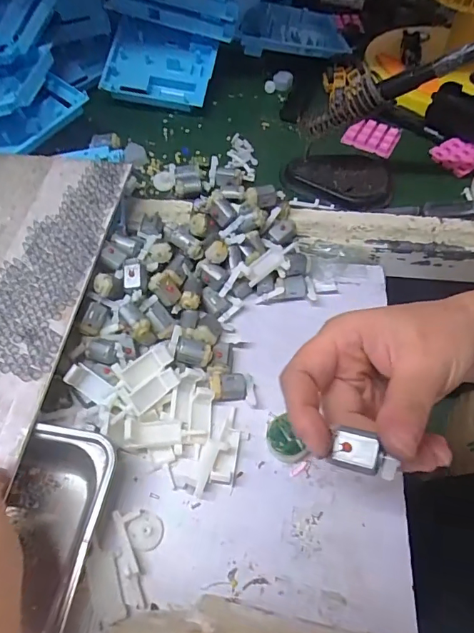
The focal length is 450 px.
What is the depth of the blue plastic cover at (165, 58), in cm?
55.4
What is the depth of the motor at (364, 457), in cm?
21.1
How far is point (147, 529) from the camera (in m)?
0.31
